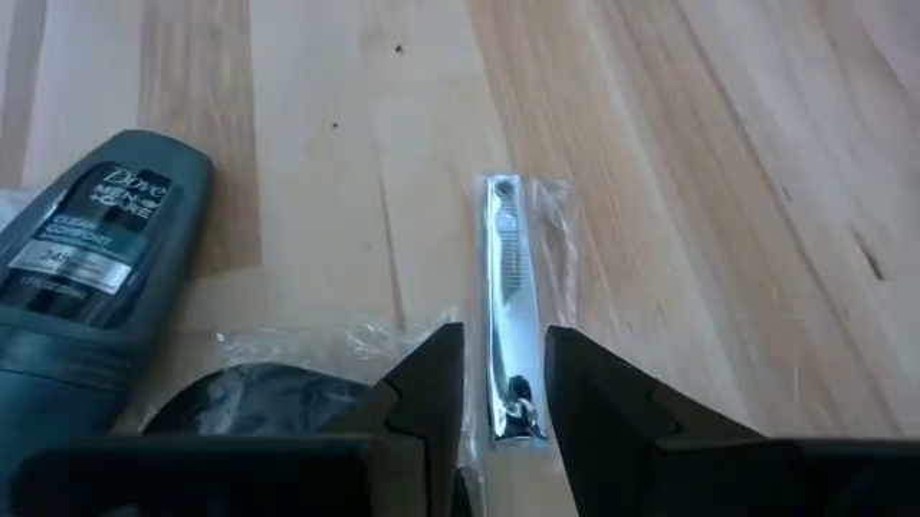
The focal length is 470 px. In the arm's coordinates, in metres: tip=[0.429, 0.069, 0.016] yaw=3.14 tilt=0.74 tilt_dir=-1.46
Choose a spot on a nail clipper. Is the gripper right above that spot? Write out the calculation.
Nail clipper: at (505, 305)
Spot straight below the gripper: (506, 356)
Error right in the image ≈ 0.000 m
Error up in the image ≈ 0.014 m
Image right, in the arm's axes = (cos(yaw), sin(yaw)) = (cos(3.14), sin(3.14)) = (-1.000, 0.002)
Image up, in the arm's axes = (-sin(yaw), cos(yaw)) = (-0.002, -1.000)
Move = error right × image right + error up × image up = 0.000 × (-1.000, 0.002) + 0.014 × (-0.002, -1.000) = (0.000, -0.014) m
Goal = tip + move = (0.429, 0.069) + (0.000, -0.014) = (0.429, 0.055) m
Length of the move = √(0.000² + (-0.014)²) = 0.014 m
Lined up (within 0.02 m)? 0.014 < 0.02, so yes
